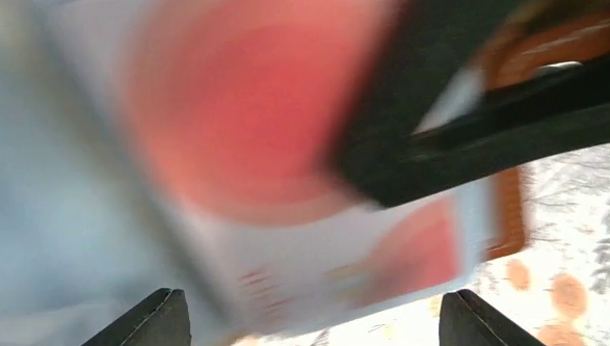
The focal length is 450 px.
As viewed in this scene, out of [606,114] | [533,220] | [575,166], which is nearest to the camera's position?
[606,114]

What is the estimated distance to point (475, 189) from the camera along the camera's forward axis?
99mm

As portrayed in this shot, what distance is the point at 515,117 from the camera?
0.250 feet

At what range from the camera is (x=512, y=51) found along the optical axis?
0.270 feet

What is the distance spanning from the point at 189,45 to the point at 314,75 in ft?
0.067

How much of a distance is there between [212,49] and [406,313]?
0.888 ft

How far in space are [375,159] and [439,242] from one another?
35 millimetres

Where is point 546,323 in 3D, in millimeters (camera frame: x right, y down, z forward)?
(167, 104, 313)

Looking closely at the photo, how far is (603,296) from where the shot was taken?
326 mm

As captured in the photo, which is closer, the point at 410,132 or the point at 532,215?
the point at 410,132

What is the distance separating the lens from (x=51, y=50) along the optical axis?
67 mm

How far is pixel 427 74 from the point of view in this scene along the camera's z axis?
2.68 inches

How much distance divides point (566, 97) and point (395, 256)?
4.8cm

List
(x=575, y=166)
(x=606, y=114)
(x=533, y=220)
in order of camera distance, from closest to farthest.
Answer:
1. (x=606, y=114)
2. (x=533, y=220)
3. (x=575, y=166)

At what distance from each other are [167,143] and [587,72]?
74 millimetres

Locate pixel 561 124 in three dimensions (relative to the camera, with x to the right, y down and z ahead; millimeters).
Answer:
(42, -8, 73)

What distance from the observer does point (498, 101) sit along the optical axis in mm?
81

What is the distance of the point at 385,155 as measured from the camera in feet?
0.255

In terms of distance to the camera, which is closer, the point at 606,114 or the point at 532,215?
the point at 606,114

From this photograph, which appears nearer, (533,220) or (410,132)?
(410,132)

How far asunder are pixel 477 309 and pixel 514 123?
0.109 feet

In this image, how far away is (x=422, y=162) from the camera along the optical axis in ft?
0.258

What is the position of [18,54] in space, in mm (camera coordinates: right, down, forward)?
(-43, -18, 66)
